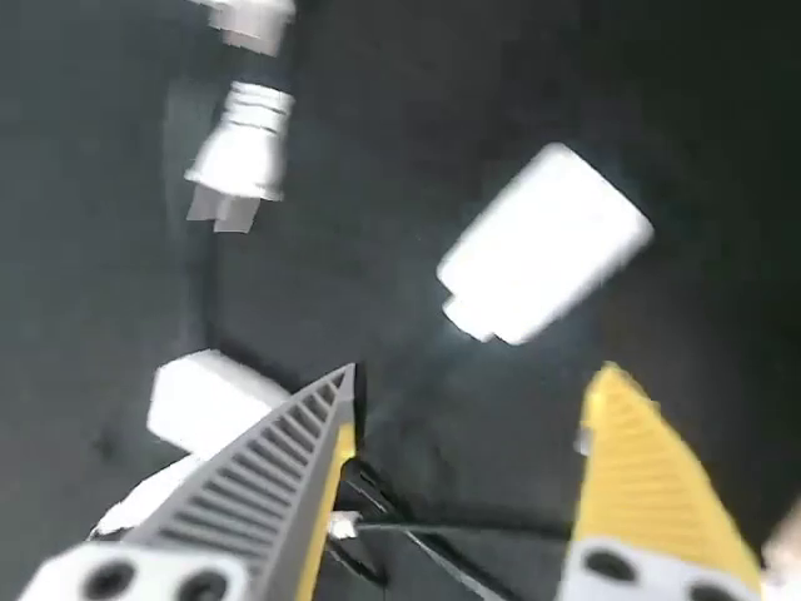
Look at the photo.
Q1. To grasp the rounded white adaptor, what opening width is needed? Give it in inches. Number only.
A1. 1.5

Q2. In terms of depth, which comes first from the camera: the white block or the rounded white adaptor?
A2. rounded white adaptor

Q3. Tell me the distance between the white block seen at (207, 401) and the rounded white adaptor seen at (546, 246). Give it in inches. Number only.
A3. 5.2

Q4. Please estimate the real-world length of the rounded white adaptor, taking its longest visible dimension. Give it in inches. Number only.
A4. 2.4

